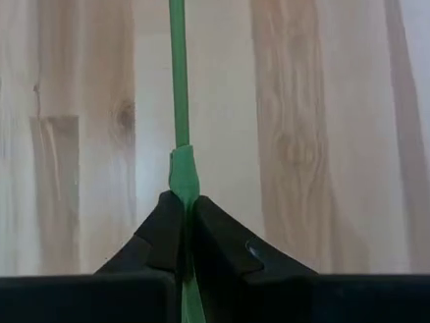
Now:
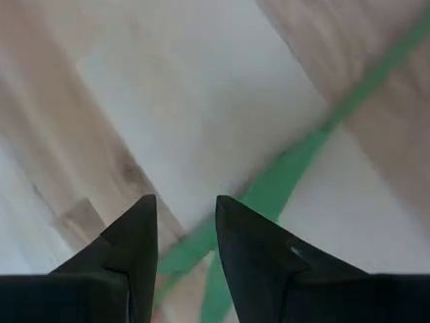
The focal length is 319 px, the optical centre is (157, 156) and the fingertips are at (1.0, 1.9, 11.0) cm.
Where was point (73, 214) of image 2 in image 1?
[56, 120]
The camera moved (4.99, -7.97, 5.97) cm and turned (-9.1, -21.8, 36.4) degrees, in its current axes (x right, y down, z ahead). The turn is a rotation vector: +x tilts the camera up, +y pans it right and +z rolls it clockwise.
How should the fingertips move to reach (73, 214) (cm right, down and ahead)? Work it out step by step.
Same point in image 1: (56, 120)
Lens distortion: small
Without the rotation = (56, 120) rotated by (9.1, 21.8, -36.4) degrees = (155, 102)
Shift in y = 102 - 214 = -112 px
Pixels from centre = 102 - 156 = -54 px
Depth = (focal length · move down - pixels from centre · move ahead) / shift = (319 · (-7.97) - (-54) · 5.97) / (-112) = (-2542.43 - (-322.38)) / (-112) = -2220.05 / (-112) = 19.8 cm
Right of the camera = (x - centre x) · depth / focal length = (73 - 157) · 19.8 / 319 = -5.2 cm
Down from the camera = (y - centre y) · depth / focal length = (214 - 156) · 19.8 / 319 = 3.6 cm
Offset = (right, down, depth) - fingertips = (-5.2, 3.6, 19.8) - (1.0, 1.9, 11.0) = (-6.2, 1.7, 8.8) cm
Between the fingers? no
